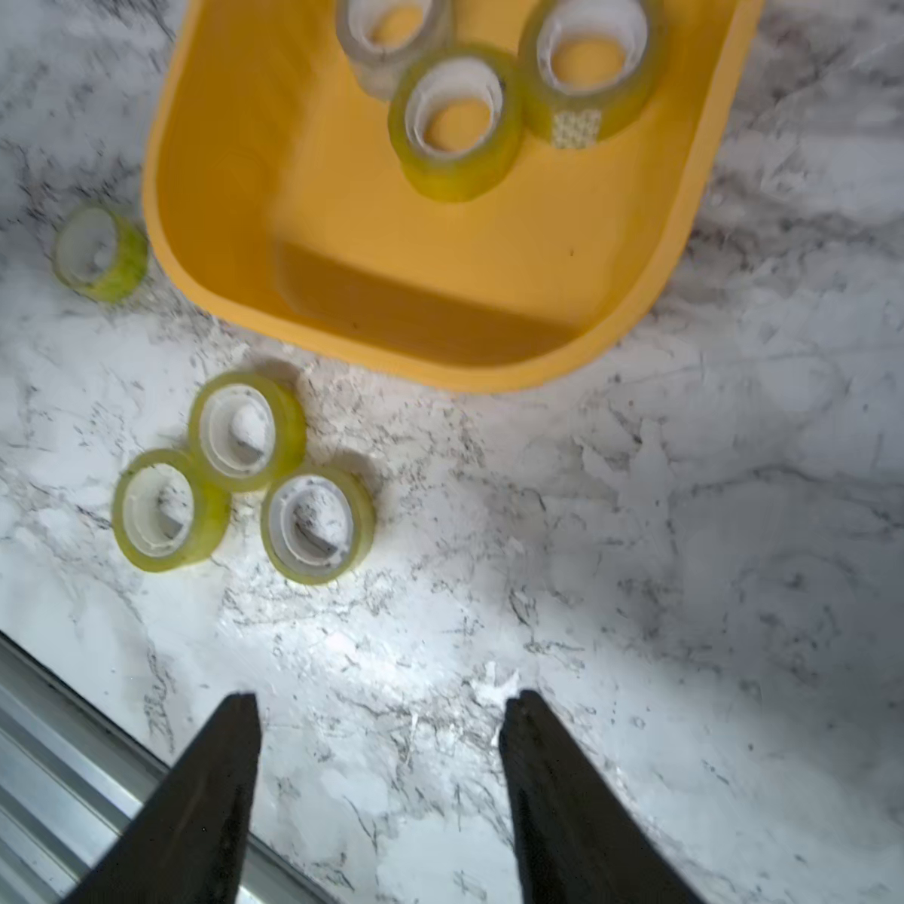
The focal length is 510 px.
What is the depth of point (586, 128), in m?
0.18
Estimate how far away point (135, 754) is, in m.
0.23
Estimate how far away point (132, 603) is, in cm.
23.7
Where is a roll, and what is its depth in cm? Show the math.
Position in the image: (572, 117)
Edge pixels: (520, 74), (659, 74)
Size in pixels = 659 − 520 = 139 px
True size ≈ 4.7 cm
Distance = focal length × true size ÷ size in pixels = 510 × 4.7 ÷ 139 = 17.2 cm
